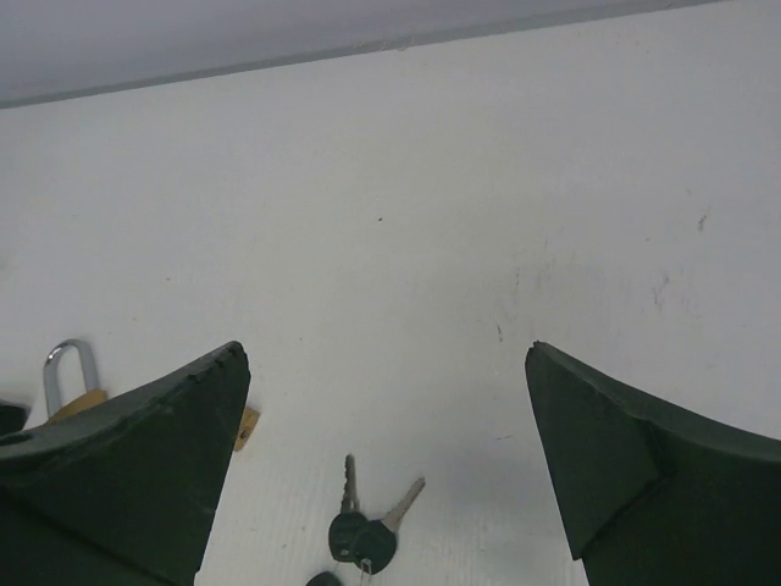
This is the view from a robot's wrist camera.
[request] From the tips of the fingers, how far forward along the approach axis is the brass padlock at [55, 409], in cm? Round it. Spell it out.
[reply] Ten centimetres.
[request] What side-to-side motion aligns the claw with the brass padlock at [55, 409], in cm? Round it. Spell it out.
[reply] Left by twenty-nine centimetres.
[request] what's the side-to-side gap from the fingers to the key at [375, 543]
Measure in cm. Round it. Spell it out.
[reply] Left by one centimetre.
